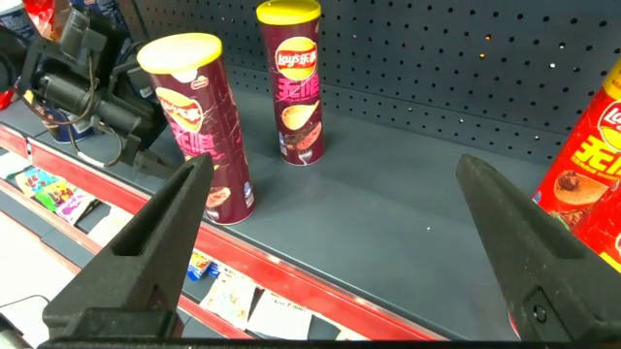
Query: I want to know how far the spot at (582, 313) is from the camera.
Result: approx. 7 cm
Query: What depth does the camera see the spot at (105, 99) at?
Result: approx. 38 cm
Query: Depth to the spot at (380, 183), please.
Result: approx. 43 cm
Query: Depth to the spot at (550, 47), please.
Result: approx. 36 cm
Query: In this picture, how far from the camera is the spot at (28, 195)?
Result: approx. 99 cm
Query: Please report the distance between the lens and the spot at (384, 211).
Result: approx. 39 cm
